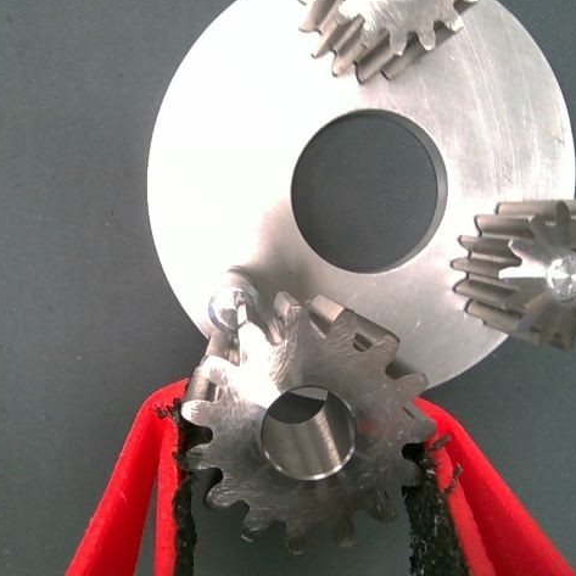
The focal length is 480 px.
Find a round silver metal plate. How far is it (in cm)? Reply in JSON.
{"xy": [249, 98], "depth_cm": 14.2}
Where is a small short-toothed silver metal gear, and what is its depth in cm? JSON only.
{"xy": [547, 266], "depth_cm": 13.2}
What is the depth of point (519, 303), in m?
0.133
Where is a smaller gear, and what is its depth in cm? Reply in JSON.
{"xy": [376, 31], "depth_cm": 11.7}
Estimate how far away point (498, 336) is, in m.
0.164
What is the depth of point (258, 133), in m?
0.144
